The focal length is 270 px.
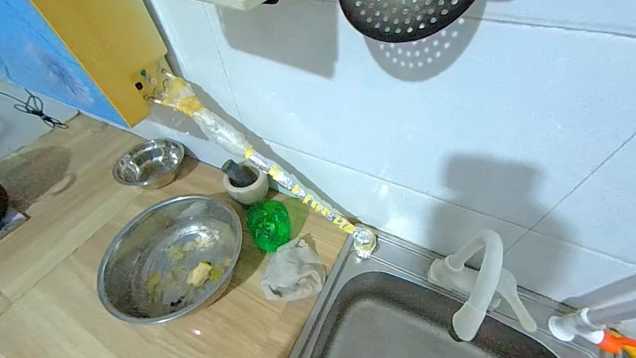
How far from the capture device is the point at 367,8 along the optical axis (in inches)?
10.74

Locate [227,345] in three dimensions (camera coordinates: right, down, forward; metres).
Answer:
(-0.182, 0.335, 0.540)

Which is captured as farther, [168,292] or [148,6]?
[168,292]

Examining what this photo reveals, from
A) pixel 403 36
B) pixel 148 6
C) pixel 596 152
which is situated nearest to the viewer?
pixel 403 36

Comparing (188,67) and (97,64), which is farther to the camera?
(188,67)

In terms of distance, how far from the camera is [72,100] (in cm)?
95.2

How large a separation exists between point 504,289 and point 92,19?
823mm

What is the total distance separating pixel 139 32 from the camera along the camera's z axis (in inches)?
19.97

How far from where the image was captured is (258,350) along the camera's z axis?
1.739 feet

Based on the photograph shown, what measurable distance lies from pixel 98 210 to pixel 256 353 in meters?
0.660

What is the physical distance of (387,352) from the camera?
2.194ft

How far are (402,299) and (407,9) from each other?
677mm

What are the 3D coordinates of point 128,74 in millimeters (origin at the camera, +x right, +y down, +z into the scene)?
(-354, -196, 502)

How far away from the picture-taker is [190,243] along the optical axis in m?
0.670

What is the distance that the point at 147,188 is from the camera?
820 millimetres

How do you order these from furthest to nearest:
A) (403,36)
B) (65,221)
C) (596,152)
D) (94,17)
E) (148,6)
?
(65,221), (148,6), (94,17), (596,152), (403,36)

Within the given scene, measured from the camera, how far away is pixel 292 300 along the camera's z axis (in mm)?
568

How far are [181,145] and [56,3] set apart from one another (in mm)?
472

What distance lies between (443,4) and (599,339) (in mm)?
617

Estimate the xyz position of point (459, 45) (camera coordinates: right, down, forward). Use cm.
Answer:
(16.5, -15.5, 31.3)

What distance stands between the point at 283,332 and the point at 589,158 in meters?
0.572

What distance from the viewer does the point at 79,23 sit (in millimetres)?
403

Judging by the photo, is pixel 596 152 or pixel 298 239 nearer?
pixel 596 152
